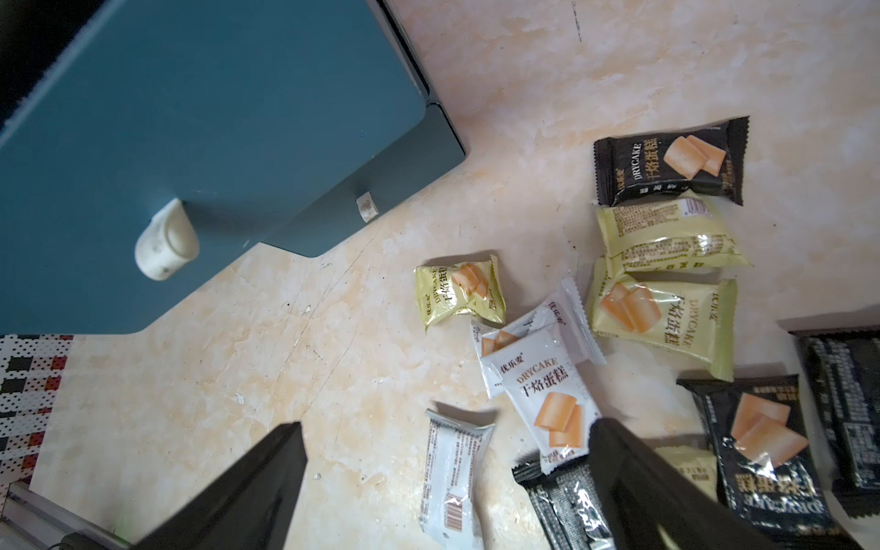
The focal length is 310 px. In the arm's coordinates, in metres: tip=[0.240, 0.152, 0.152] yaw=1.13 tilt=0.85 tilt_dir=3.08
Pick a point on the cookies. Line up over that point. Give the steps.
Cookies: pixel (552, 398)
Where the gripper would land: (514, 409)
Error right in the image ≈ 0.024 m
Error up in the image ≈ 0.007 m
Image right, in the arm's axes = (cos(yaw), sin(yaw)) = (cos(1.13), sin(1.13)) = (0.427, 0.904)
Image up, in the arm's axes = (-sin(yaw), cos(yaw)) = (-0.904, 0.427)
Move = error right * image right + error up * image up = 0.024 * (0.427, 0.904) + 0.007 * (-0.904, 0.427) = (0.004, 0.025) m
New position = tip + move = (0.240, 0.152) + (0.004, 0.025) = (0.244, 0.177) m
Distance to move = sqrt(0.004^2 + 0.025^2) = 0.025 m
Lined up before moving (within 0.02 m)? 0.025 >= 0.02, so no
